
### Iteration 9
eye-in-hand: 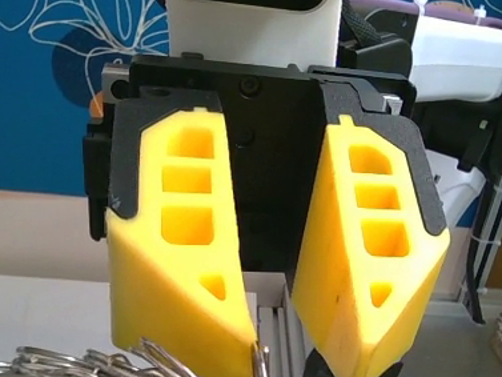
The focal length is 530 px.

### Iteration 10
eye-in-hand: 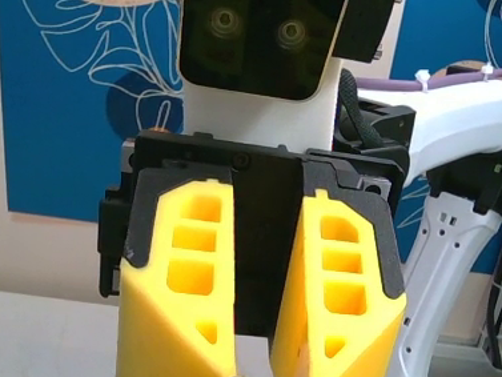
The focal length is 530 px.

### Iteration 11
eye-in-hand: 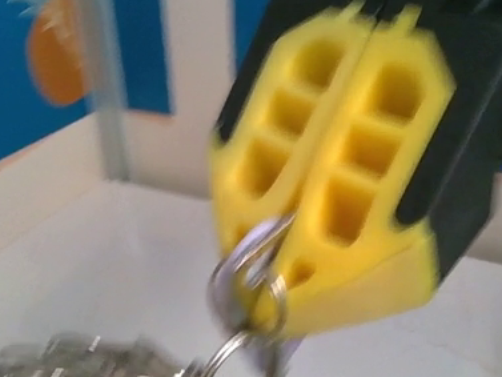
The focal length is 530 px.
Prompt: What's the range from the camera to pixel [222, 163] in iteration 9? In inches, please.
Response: The camera is separated from pixel [222, 163] in iteration 9 by 5 in.

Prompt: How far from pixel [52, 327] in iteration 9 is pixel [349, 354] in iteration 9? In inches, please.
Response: In the real scene, pixel [349, 354] in iteration 9 and pixel [52, 327] in iteration 9 are separated by 26 in, point to point.

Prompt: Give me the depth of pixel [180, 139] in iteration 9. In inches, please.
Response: In camera coordinates, pixel [180, 139] in iteration 9 has a depth of 5 in.

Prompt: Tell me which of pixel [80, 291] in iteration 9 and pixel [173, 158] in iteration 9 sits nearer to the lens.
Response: Between pixel [80, 291] in iteration 9 and pixel [173, 158] in iteration 9, the one more in the foreground is pixel [173, 158] in iteration 9.

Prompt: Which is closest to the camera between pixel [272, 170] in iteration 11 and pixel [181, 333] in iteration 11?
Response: Between pixel [272, 170] in iteration 11 and pixel [181, 333] in iteration 11, the one that comes first in depth is pixel [272, 170] in iteration 11.

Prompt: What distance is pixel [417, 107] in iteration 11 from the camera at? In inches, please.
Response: The distance between the lens and pixel [417, 107] in iteration 11 is 4 in.

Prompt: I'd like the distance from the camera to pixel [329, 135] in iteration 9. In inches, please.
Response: The range from the camera to pixel [329, 135] in iteration 9 is 5 in.

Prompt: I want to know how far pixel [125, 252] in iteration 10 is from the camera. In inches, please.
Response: The distance from the camera to pixel [125, 252] in iteration 10 is 5 in.

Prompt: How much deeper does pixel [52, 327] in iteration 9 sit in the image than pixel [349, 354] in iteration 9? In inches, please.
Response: The camera's distance to pixel [52, 327] in iteration 9 is greater than its distance to pixel [349, 354] in iteration 9 by 23 in.

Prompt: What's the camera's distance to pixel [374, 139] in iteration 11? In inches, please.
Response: The distance from the camera to pixel [374, 139] in iteration 11 comes out to 4 in.

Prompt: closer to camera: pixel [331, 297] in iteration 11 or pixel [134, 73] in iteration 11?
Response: Checking pixel [331, 297] in iteration 11 against pixel [134, 73] in iteration 11, the one with less depth is pixel [331, 297] in iteration 11.

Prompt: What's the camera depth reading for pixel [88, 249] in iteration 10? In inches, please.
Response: The depth at pixel [88, 249] in iteration 10 is 33 in.

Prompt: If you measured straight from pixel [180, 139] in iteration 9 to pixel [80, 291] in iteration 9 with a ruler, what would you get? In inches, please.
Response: The straight-line distance between pixel [180, 139] in iteration 9 and pixel [80, 291] in iteration 9 is 28 in.

